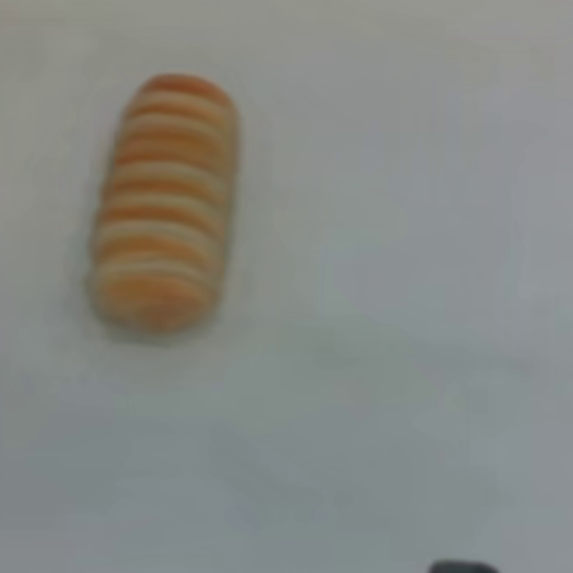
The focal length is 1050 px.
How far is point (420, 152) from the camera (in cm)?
56.3
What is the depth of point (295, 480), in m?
0.461
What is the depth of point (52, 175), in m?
0.538
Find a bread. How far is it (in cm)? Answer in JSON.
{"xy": [164, 216], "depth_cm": 47.6}
